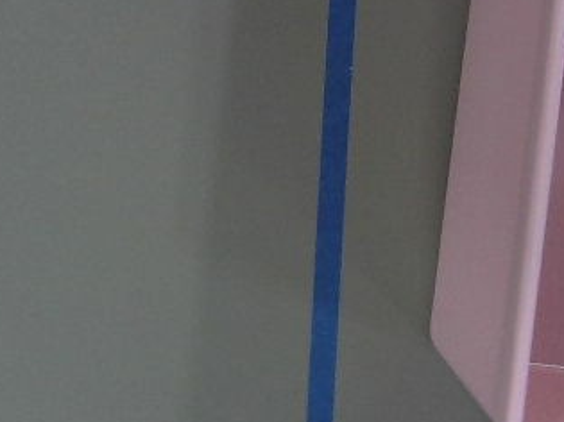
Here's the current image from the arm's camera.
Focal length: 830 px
what depth is the point at (x=378, y=177) at
Round it.
About 31 centimetres.
Tell me the distance from the camera to the point at (x=382, y=195). Round it.
About 31 centimetres.
Checking: how far is the point at (x=346, y=374) from my camera right now? Round it.
About 31 centimetres.
Depth of the point at (x=140, y=317) from the viewer? Round it.
About 30 centimetres.
Say how far the point at (x=344, y=310) is from the point at (x=153, y=195). Round it.
About 8 centimetres.
Distance between the point at (x=140, y=317) and the point at (x=294, y=102) please
Round it.
About 10 centimetres.
